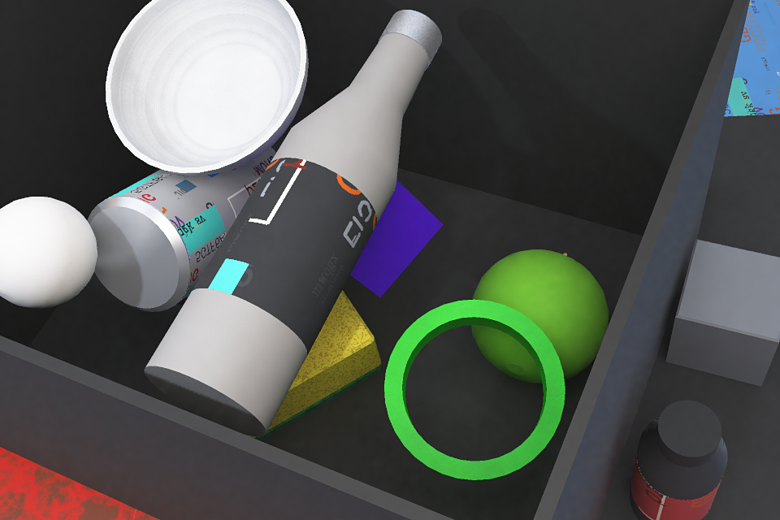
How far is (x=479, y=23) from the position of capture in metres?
0.551

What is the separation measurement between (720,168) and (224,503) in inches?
16.43

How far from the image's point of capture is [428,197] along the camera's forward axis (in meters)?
0.689

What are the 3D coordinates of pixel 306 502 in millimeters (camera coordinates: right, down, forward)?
(-33, 96, 383)

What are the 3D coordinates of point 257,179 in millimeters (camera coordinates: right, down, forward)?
(-76, -47, 558)

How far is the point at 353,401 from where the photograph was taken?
607mm

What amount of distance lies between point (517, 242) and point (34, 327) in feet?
1.106

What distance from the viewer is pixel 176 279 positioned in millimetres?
498

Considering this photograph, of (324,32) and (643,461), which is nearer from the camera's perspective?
(643,461)

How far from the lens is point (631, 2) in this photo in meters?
0.492

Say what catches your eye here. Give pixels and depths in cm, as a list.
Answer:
- can [167,231]: 48.9 cm
- cube [728,313]: 54.6 cm

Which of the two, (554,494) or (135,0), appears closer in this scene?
(554,494)

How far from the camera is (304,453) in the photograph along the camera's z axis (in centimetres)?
59.2

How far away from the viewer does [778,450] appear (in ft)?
1.824

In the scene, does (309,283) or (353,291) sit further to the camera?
(353,291)

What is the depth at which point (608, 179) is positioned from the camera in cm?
61.4

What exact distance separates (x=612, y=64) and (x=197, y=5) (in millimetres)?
236

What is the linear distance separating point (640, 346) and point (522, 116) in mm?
193
